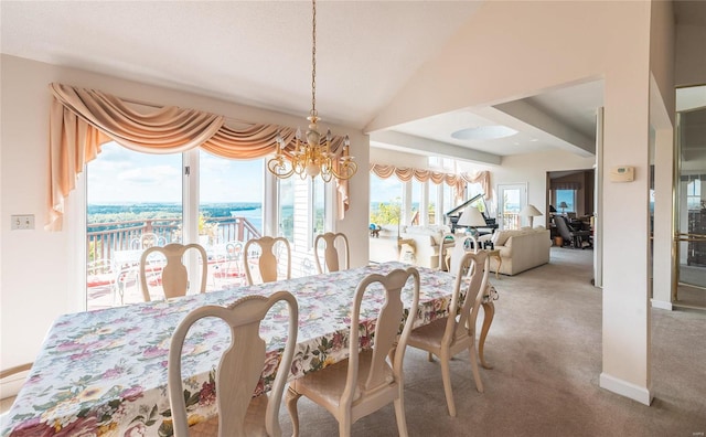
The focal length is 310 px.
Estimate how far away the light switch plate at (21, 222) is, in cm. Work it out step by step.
Edges: (10, 222), (34, 221)
True size ≈ 18.4 cm
Size in the image = √((34 - 10)² + (222 - 221)²) = 24 px
Depth = focal length × true size / size in the image = 310 × 18.4 / 24 = 237.7 cm
